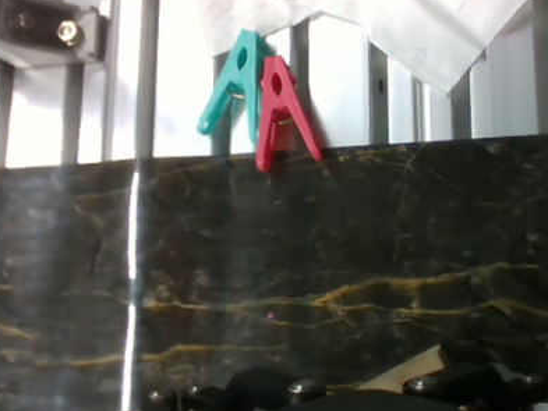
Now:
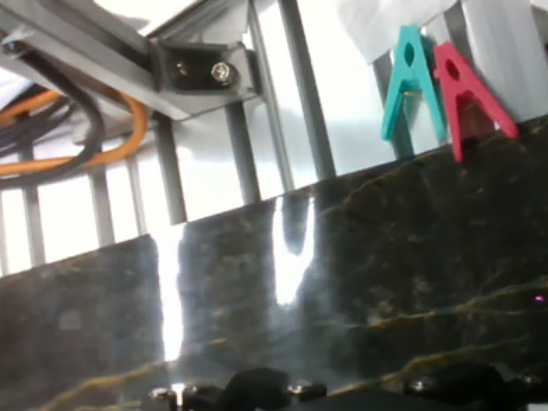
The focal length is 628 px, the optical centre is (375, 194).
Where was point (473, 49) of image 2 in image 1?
[309, 68]
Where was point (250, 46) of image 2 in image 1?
[105, 13]
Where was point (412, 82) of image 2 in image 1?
[238, 86]
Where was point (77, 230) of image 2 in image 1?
out of view
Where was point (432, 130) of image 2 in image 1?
[248, 135]
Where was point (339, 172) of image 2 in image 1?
[156, 153]
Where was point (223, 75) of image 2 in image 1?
[68, 36]
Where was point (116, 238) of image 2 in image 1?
out of view
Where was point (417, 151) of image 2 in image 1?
[233, 151]
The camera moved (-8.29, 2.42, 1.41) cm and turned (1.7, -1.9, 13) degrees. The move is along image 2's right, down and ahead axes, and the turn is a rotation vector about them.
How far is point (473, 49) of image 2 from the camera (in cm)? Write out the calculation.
Same point in image 1: (309, 68)
Lens distortion: small
Corrected for the turn = (309, 68) rotated by (-1.7, 1.9, -13) degrees = (306, 103)
Shift in x = 306 - 473 = -167 px
Pixels from centre = 306 - 375 = -69 px
Depth = (focal length × move right - pixels from centre × move ahead) / shift = (628 × (-8.29) - (-69) × 1.41) / (-167) = (-5206.12 - (-97.29)) / (-167) = -5108.83 / (-167) = 30.6 cm
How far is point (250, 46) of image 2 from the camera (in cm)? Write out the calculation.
Same point in image 1: (105, 13)
Lens distortion: small
Corrected for the turn = (105, 13) rotated by (-1.7, 1.9, -13) degrees = (100, 97)
Shift in x = 100 - 250 = -150 px
Pixels from centre = 100 - 375 = -275 px
Depth = (focal length × move right - pixels from centre × move ahead) / shift = (628 × (-8.29) - (-275) × 1.41) / (-150) = (-5206.12 - (-387.75)) / (-150) = -4818.37 / (-150) = 32.1 cm
